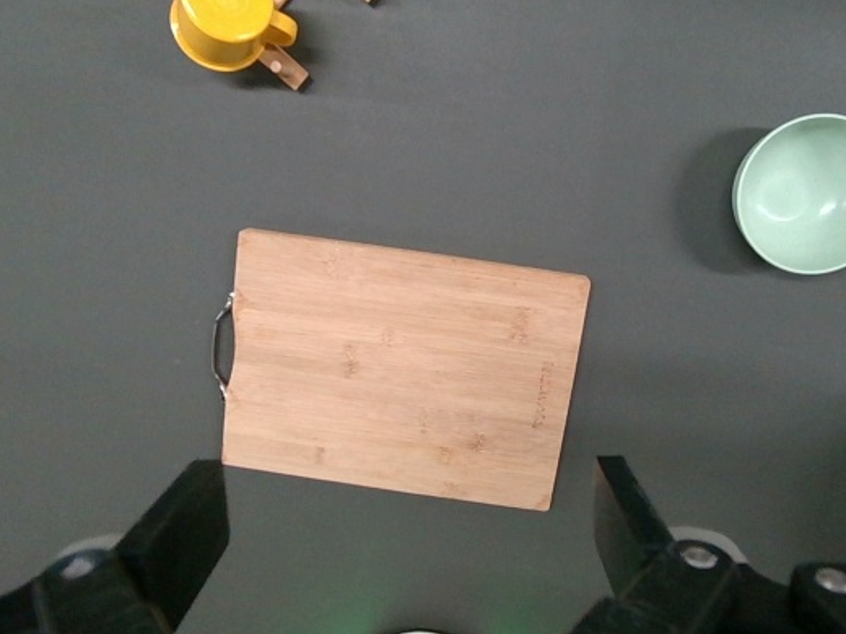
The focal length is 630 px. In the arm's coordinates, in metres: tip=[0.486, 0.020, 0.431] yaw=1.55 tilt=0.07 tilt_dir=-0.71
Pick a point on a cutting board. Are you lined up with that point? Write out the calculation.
Cutting board: at (399, 368)
Going straight down, the gripper lands at: (461, 263)
Gap right in the image ≈ -0.060 m
Gap up in the image ≈ -0.101 m
Image right, in the arm's axes = (cos(yaw), sin(yaw)) = (cos(1.55), sin(1.55)) = (0.021, 1.000)
Image up, in the arm's axes = (-sin(yaw), cos(yaw)) = (-1.000, 0.021)
Move = gap right · image right + gap up · image up = -0.060 · (0.021, 1.000) + (-0.101) · (-1.000, 0.021) = (0.100, -0.062) m
Target = tip + move = (0.486, 0.020) + (0.100, -0.062) = (0.586, -0.042) m
Length of the move = √(0.100² + (-0.062)²) = 0.118 m
Lined up (within 0.02 m)? 0.118 ≥ 0.02, so no
